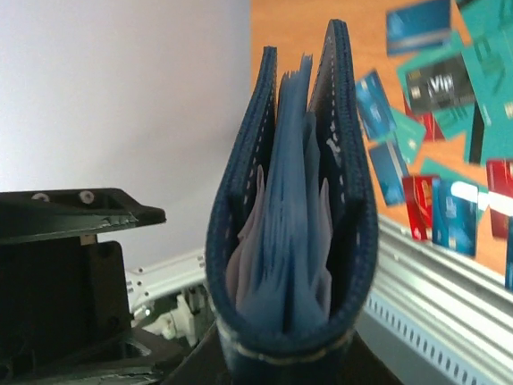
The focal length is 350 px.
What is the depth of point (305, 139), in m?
0.09
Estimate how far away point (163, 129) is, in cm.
74.6
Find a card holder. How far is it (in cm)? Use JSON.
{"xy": [256, 348], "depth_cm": 5.2}
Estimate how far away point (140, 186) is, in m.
0.76
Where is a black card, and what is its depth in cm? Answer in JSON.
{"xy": [437, 86], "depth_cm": 39.0}
